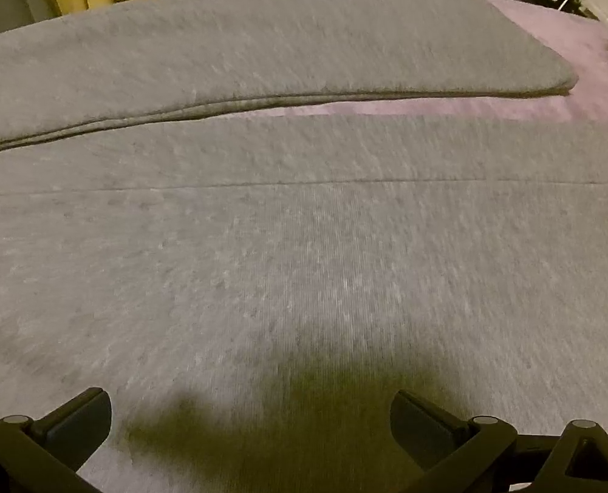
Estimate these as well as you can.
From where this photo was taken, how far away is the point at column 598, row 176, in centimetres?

33.4 cm

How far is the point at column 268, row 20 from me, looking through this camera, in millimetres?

389 mm

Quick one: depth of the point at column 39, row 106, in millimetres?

272 mm

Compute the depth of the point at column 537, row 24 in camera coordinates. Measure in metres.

0.482 m

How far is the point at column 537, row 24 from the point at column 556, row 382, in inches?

18.5 in

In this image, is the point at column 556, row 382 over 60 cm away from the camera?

nope

